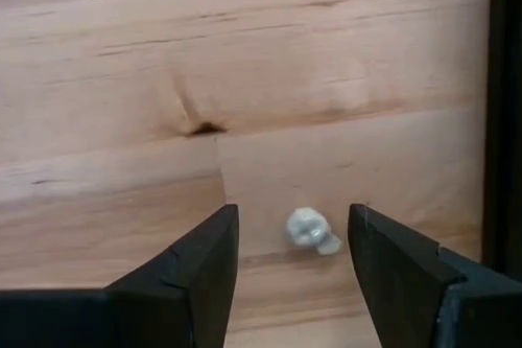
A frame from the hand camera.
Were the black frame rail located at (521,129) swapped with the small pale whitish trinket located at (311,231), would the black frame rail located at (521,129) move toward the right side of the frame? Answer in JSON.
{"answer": "no"}
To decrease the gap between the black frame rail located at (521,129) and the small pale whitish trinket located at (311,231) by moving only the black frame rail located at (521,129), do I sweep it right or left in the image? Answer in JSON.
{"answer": "left"}
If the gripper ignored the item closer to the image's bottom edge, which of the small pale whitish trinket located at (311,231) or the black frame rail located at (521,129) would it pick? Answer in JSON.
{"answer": "the black frame rail"}
